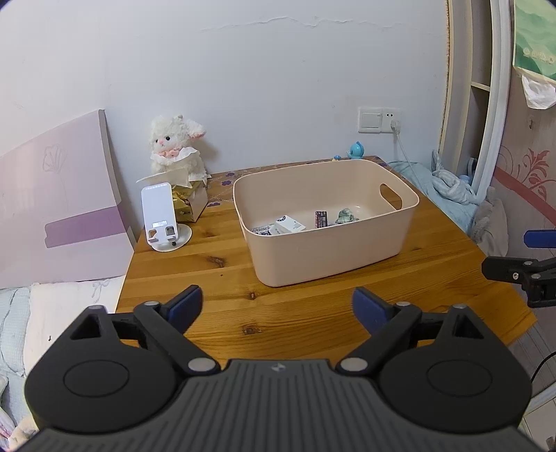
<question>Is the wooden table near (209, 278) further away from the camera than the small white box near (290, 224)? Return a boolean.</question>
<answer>false</answer>
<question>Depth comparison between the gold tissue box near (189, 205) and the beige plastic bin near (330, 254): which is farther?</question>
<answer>the gold tissue box</answer>
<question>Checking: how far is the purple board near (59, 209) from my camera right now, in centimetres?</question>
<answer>61.6 cm</answer>
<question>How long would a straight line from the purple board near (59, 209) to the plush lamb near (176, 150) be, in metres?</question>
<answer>0.468 m</answer>
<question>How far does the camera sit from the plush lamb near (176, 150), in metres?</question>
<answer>0.612 m</answer>
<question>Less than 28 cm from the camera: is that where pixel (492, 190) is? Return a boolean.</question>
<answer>false</answer>
